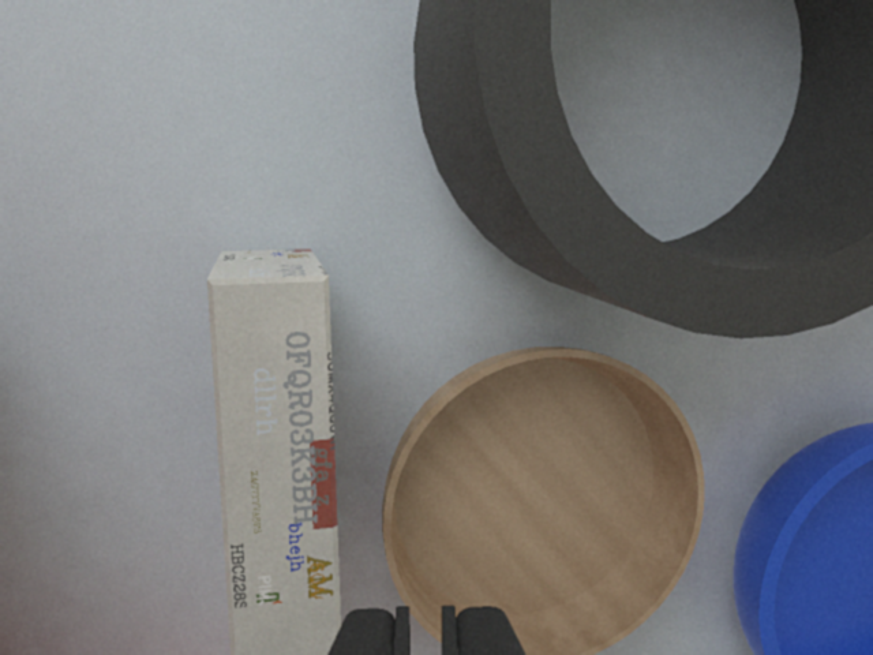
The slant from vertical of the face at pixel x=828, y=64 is 0 degrees.
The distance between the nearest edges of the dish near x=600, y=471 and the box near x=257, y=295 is 0.011 m.
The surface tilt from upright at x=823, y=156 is 0 degrees.
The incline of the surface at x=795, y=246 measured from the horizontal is 90 degrees.
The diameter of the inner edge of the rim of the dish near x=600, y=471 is 0.066 m.
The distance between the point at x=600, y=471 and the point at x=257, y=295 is 0.098 m.
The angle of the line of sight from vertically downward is 16 degrees.
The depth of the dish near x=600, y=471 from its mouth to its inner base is 0.014 m.
